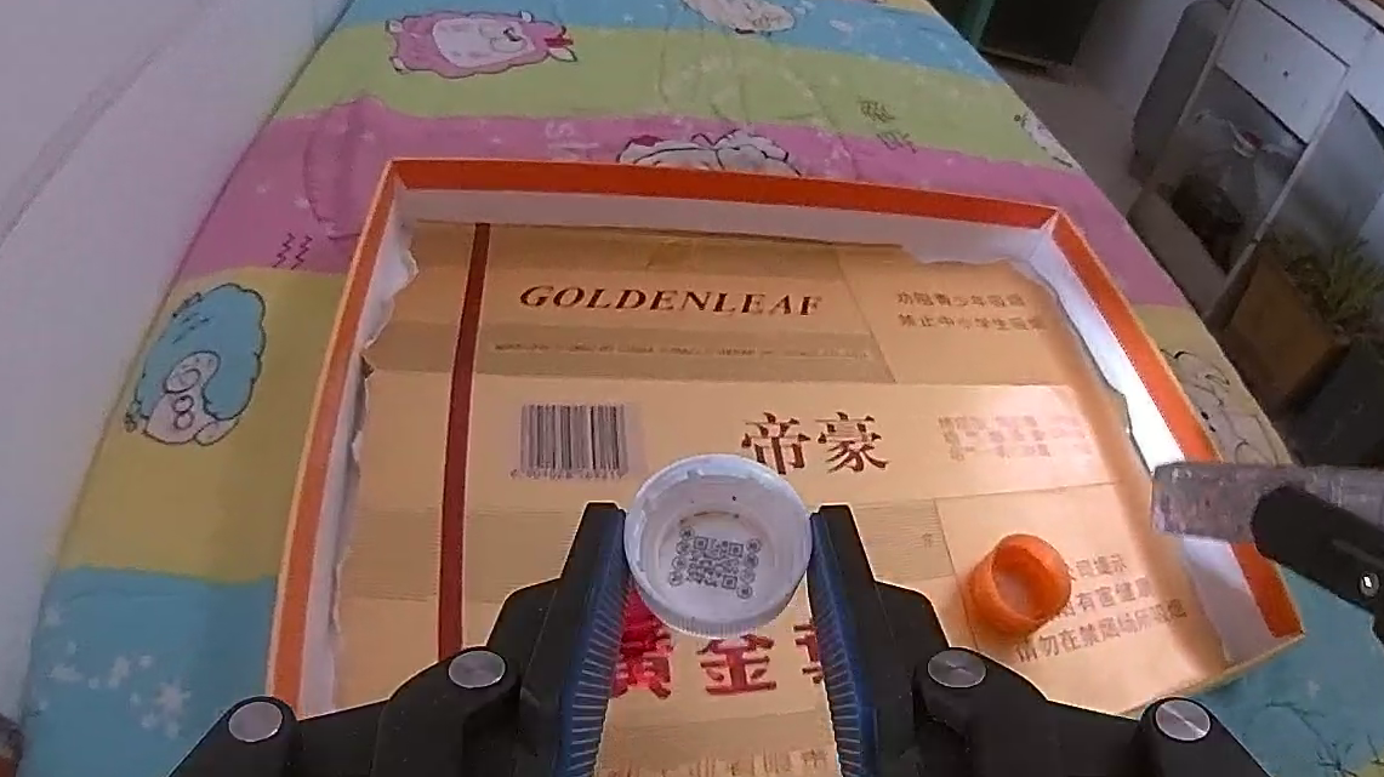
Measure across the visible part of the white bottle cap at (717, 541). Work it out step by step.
Real size ~ 3.1 cm
Endpoints: (713, 455), (723, 637)
Size in pixels = sqrt((723 - 713)**2 + (637 - 455)**2) = 182 px
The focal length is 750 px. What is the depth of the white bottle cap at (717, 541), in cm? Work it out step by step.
Distance = focal length * real size / size in pixels = 750 * 3.1 / 182 = 12.8 cm
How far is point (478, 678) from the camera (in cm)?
7.7
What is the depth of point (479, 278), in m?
0.272
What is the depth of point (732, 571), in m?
0.120
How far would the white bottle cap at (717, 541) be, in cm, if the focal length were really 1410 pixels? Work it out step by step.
Distance = focal length * real size / size in pixels = 1410 * 3.1 / 182 = 24.0 cm
